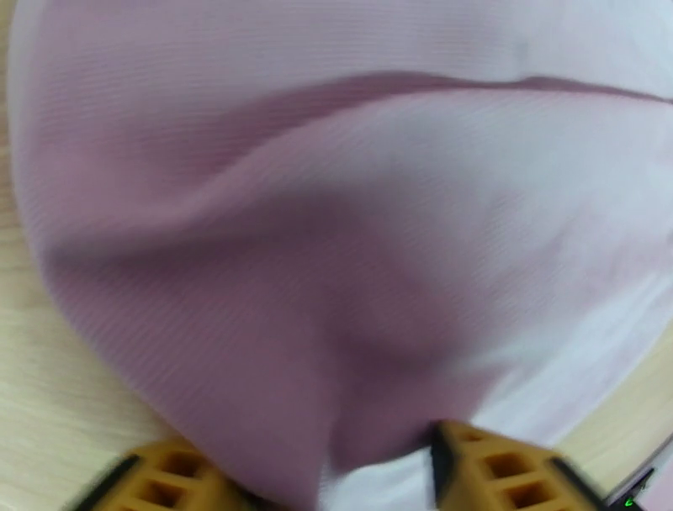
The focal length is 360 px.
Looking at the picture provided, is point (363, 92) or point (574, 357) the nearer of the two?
point (363, 92)

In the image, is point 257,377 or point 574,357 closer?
point 257,377

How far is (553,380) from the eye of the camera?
0.114 m

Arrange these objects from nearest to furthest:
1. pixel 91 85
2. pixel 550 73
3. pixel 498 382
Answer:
pixel 91 85 → pixel 550 73 → pixel 498 382

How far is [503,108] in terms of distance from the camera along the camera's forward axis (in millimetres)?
81

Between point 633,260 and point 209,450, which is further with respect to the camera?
point 633,260

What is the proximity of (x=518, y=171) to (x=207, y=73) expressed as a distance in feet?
0.276

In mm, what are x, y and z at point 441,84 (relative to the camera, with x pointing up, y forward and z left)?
(45, 78, -25)

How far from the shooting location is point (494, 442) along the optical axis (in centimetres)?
7.2

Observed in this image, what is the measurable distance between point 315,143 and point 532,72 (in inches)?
2.71

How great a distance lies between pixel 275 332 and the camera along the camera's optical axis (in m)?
0.083

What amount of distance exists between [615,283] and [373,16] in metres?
0.129

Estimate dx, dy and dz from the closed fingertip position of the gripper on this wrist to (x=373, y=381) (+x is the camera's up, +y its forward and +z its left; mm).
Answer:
(15, 5, -6)

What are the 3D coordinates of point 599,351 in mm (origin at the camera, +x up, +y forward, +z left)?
(-39, 118, -112)

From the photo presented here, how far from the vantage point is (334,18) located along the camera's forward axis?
0.067 m

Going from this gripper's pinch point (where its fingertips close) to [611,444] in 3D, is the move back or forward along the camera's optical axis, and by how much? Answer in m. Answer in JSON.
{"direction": "forward", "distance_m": 0.066}

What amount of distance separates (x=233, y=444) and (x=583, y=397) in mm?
147

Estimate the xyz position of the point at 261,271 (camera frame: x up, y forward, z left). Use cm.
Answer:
(-0.2, 8.0, 1.9)

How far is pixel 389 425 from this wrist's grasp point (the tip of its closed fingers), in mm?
14

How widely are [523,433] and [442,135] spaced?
0.120m

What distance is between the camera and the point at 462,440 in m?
0.075

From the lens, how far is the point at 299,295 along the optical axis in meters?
0.084

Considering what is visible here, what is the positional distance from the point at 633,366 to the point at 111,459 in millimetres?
239

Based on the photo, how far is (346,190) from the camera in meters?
0.079

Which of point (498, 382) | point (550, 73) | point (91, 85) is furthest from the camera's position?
point (498, 382)

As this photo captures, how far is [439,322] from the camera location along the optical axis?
9.5cm

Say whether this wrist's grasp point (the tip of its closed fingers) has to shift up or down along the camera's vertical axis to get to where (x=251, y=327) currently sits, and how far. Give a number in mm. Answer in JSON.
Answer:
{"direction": "up", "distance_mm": 33}
